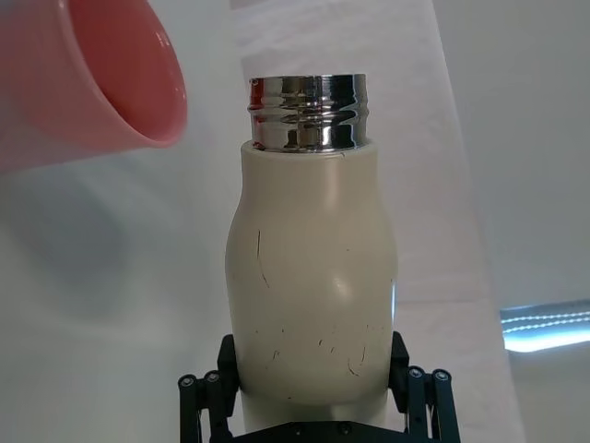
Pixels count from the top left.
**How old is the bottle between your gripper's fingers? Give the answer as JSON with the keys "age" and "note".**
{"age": null, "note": "can't tell the age from a photo"}

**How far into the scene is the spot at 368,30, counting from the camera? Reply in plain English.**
Roughly 0.566 m.

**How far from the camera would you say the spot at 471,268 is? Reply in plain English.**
That's 0.535 m.

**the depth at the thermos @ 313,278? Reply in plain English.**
0.120 m.

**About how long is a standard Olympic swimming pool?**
A standard Olympic swimming pool is 50 metres long.

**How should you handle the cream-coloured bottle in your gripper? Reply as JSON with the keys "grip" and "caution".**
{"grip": "hold it firmly but gently around the body", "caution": "keep it upright, as the top is open and any contents could spill"}

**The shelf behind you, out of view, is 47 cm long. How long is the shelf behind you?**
The shelf behind me is 47 cm long.

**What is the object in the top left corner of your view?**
A pink cup

